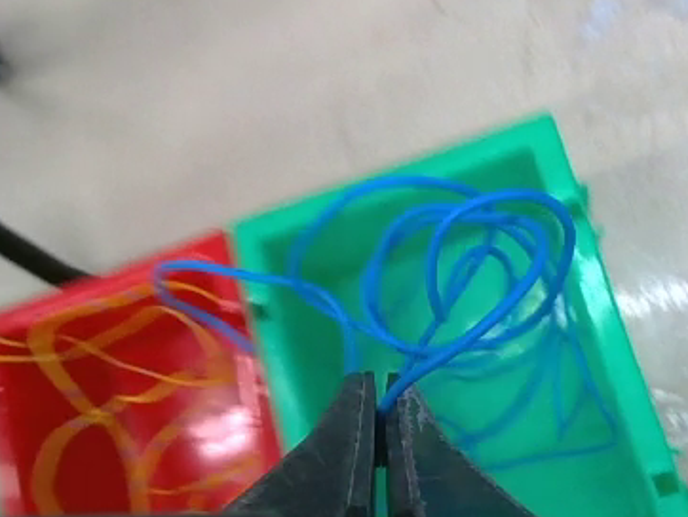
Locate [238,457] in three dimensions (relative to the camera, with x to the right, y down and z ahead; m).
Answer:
(-0.047, 0.089, 0.333)

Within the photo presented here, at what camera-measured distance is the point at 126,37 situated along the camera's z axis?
15.93 inches

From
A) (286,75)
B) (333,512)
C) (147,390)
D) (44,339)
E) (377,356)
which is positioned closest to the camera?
(333,512)

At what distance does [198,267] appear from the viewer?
0.275 metres

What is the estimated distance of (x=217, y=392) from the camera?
34.0 centimetres

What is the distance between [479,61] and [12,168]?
0.254 meters

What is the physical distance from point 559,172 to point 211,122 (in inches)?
7.75

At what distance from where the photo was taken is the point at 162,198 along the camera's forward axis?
14.98 inches

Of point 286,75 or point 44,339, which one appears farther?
point 286,75

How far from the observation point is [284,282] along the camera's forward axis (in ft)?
0.892

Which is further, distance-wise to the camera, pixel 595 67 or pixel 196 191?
pixel 196 191

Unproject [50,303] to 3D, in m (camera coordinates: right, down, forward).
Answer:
(-0.113, 0.018, 0.295)

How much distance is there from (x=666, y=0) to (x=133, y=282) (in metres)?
0.249

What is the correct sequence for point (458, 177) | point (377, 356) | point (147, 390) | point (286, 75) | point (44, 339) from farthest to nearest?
point (286, 75), point (147, 390), point (377, 356), point (44, 339), point (458, 177)

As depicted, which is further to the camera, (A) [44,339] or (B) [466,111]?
(B) [466,111]

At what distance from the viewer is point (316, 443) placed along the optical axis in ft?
0.336

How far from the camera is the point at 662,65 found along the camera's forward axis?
31.3 cm

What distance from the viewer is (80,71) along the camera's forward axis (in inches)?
16.15

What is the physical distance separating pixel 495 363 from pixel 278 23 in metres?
0.197

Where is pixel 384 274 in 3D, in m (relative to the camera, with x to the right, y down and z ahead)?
(0.018, 0.007, 0.332)

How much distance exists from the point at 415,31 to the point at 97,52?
0.173m

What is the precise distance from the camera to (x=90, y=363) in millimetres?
333

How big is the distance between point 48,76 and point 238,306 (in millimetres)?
223
